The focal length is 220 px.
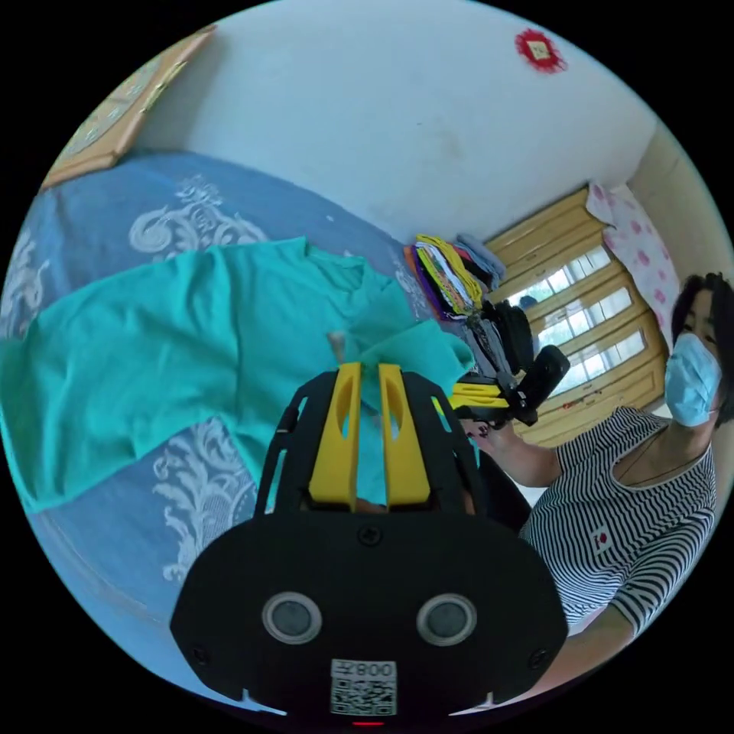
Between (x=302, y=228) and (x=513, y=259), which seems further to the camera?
(x=513, y=259)

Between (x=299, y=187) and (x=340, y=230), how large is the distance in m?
0.32

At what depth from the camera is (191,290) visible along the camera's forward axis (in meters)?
0.32

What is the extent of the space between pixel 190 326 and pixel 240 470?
0.896ft

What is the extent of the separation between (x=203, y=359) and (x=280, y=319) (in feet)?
0.71

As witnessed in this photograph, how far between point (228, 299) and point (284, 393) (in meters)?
0.23

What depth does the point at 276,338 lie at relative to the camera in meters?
0.46

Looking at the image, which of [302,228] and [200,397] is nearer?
[200,397]

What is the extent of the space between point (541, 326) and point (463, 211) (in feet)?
5.34

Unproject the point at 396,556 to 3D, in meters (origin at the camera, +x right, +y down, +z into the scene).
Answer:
(0.007, 0.046, 0.043)

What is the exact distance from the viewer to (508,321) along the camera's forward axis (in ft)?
5.09

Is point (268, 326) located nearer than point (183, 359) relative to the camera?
No

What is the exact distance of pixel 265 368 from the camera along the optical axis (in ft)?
1.34

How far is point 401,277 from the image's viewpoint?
1.22 meters

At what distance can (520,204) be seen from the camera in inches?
55.66

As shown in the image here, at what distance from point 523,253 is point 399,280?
1.95 m

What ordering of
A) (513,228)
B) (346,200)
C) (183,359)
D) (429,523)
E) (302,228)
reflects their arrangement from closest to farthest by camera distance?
1. (429,523)
2. (183,359)
3. (302,228)
4. (346,200)
5. (513,228)

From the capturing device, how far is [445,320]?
1482mm

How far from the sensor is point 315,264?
64.7 centimetres

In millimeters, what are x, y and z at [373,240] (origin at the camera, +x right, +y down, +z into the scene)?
(26, -804, 1161)

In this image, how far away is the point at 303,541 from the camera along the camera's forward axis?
0.05 m

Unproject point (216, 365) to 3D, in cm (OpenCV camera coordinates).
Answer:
(-26.8, -1.4, 32.4)

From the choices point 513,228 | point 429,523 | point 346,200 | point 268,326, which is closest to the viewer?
point 429,523
